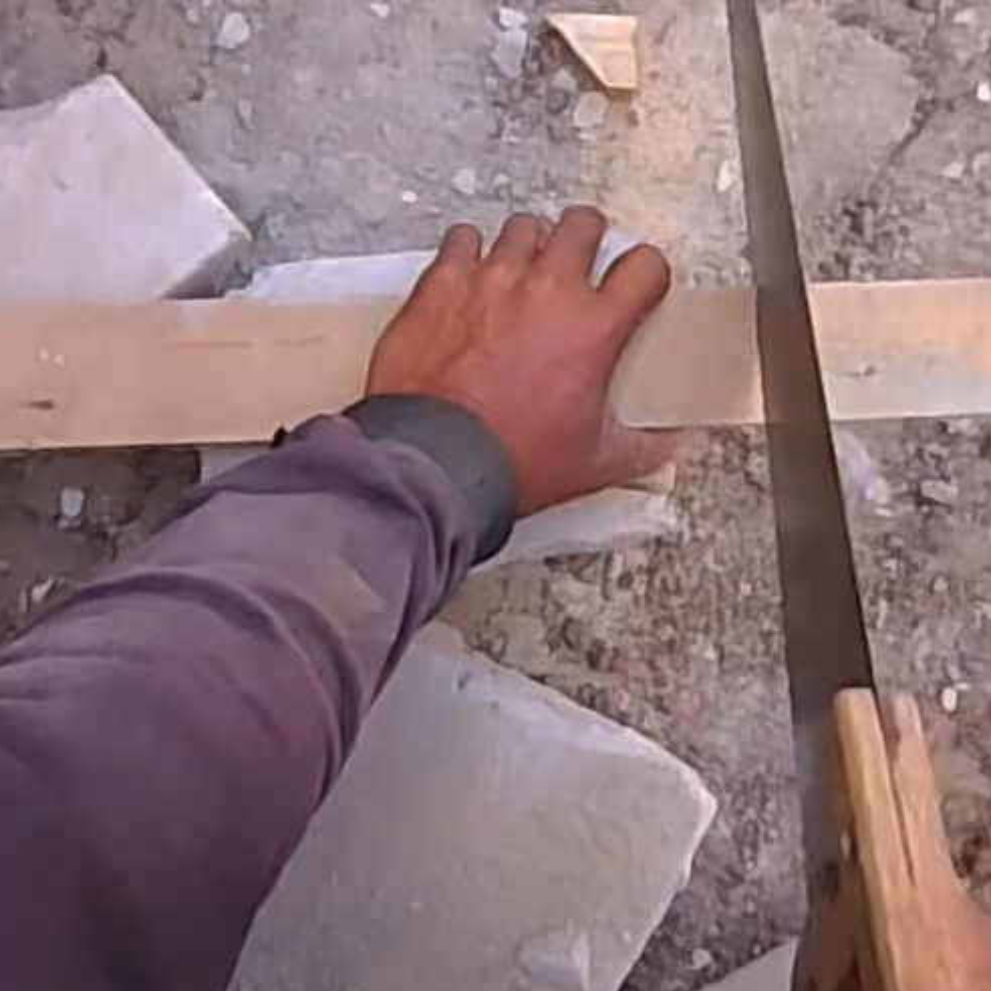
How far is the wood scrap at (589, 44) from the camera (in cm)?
62.0
